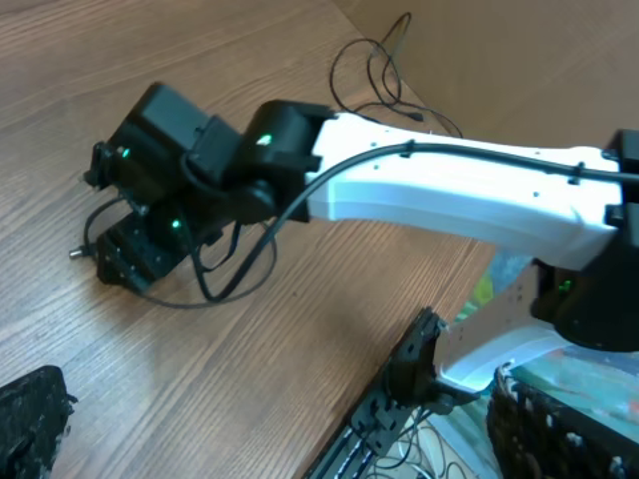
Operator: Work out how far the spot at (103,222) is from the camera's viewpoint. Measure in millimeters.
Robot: Looks like 536 millimeters.
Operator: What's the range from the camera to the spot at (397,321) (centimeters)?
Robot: Somewhere near 71.3 centimeters.
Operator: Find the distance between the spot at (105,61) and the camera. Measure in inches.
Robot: About 24.7 inches from the camera.
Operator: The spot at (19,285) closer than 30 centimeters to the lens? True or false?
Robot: False.
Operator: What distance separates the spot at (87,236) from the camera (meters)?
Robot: The spot at (87,236) sits about 0.519 meters away.
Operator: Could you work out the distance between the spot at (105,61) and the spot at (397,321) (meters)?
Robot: Approximately 0.609 meters.
